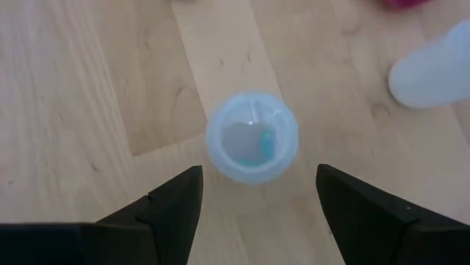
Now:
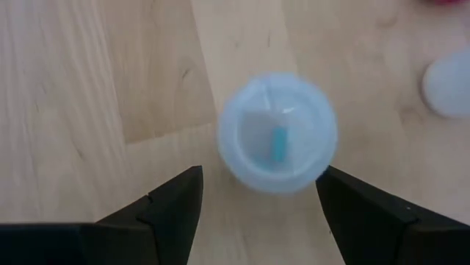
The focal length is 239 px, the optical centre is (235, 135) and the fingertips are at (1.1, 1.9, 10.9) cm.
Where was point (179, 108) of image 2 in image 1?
[175, 122]
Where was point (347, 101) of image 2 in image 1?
[322, 103]
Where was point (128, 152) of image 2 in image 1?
[136, 164]
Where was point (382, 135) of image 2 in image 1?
[356, 130]
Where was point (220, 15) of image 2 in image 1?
[206, 38]
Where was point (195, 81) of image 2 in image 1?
[188, 98]
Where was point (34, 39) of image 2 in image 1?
[49, 74]
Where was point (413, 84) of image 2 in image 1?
[381, 82]
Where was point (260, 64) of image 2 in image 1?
[243, 77]
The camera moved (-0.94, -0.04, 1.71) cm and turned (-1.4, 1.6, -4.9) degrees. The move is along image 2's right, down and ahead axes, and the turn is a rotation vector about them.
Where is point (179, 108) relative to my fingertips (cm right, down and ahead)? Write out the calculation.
Match in image 1: (175, 122)
Lens distortion: small
Without the rotation = (175, 122) rotated by (1.4, -1.6, 4.9) degrees = (169, 111)
Disparity in x = 169 - 179 = -10 px
Pixels from centre = 169 - 235 = -66 px
Depth = (focal length * move right - pixels from centre * move ahead) / disparity = (239 * (-0.94) - (-66) * 1.71) / (-10) = (-224.66 - (-112.86)) / (-10) = -111.8 / (-10) = 11.2 cm
Right of the camera = (x - centre x) * depth / focal length = (179 - 235) * 11.2 / 239 = -2.6 cm
Down from the camera = (y - centre y) * depth / focal length = (108 - 135) * 11.2 / 239 = -1.3 cm
From the fingertips = (right, down, depth) - fingertips = (-2.6, -1.3, 11.2) - (1.1, 1.9, 10.9) = (-3.7, -3.2, 0.3) cm
Between the fingers? no
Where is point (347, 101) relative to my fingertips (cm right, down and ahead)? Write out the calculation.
Match in image 1: (322, 103)
Lens distortion: small
Without the rotation = (322, 103) rotated by (1.4, -1.6, 4.9) degrees = (317, 105)
Disparity in x = 317 - 347 = -30 px
Pixels from centre = 317 - 235 = 82 px
Depth = (focal length * move right - pixels from centre * move ahead) / disparity = (239 * (-0.94) - 82 * 1.71) / (-30) = (-224.66 - 140.22) / (-30) = -364.88 / (-30) = 12.2 cm
Right of the camera = (x - centre x) * depth / focal length = (347 - 235) * 12.2 / 239 = 5.7 cm
Down from the camera = (y - centre y) * depth / focal length = (101 - 135) * 12.2 / 239 = -1.7 cm
From the fingertips = (right, down, depth) - fingertips = (5.7, -1.7, 12.2) - (1.1, 1.9, 10.9) = (4.6, -3.6, 1.3) cm
Between the fingers? no
